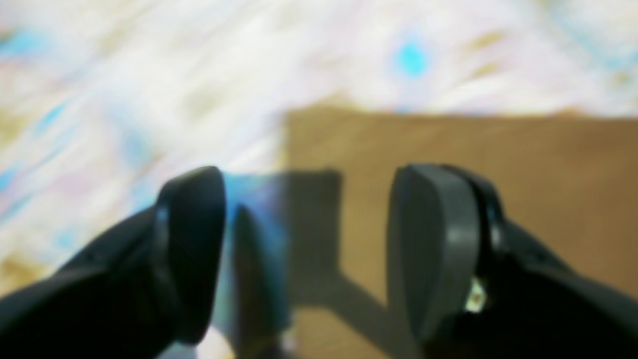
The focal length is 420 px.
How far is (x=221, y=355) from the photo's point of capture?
128 millimetres

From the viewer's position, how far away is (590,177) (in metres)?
0.12

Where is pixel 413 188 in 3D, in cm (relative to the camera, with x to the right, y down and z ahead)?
(2.2, 0.2, 9.8)

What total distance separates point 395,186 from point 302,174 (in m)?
0.03

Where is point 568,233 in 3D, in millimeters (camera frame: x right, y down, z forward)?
(75, 16, 122)

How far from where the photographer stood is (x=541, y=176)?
0.12 meters

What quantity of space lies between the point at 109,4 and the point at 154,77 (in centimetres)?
2.5

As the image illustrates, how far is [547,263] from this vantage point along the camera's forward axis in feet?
0.24

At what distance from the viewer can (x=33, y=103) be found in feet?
0.43

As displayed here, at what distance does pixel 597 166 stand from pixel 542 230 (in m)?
0.02

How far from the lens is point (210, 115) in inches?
5.04

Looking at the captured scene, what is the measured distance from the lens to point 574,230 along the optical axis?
121 mm

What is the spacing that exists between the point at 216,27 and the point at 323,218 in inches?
2.56

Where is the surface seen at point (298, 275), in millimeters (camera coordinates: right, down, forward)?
(-6, 30, 127)

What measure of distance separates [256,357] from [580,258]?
0.341 ft

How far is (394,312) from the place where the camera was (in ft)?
0.41

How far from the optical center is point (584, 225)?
12.1 cm
